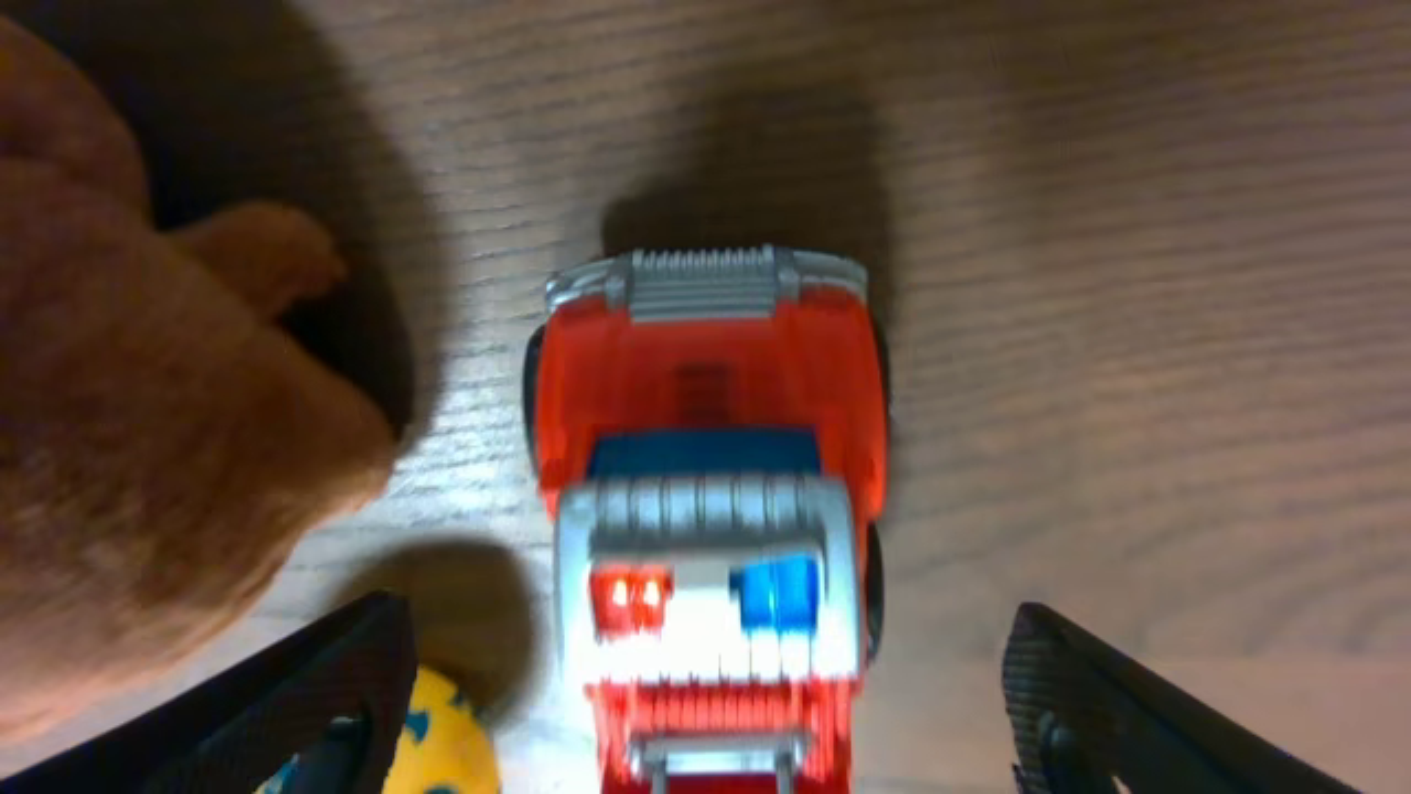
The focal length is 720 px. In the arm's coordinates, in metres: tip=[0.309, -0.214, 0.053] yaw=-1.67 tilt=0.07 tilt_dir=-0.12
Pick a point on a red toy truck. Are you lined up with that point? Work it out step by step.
Red toy truck: at (708, 362)
Going straight down, the gripper lands at: (697, 656)
Gap right in the image ≈ 0.002 m
Gap up in the image ≈ 0.034 m
Image right, in the arm's axes = (cos(yaw), sin(yaw)) = (cos(-1.67), sin(-1.67)) = (-0.099, -0.995)
Image up, in the arm's axes = (-sin(yaw), cos(yaw)) = (0.995, -0.099)
Move = gap right * image right + gap up * image up = 0.002 * (-0.099, -0.995) + 0.034 * (0.995, -0.099) = (0.034, -0.005) m
Target = tip + move = (0.309, -0.214) + (0.034, -0.005) = (0.343, -0.219) m
Distance to move = sqrt(0.034^2 + (-0.005)^2) = 0.034 m
Lined up (within 0.02 m)? 0.034 >= 0.02, so no
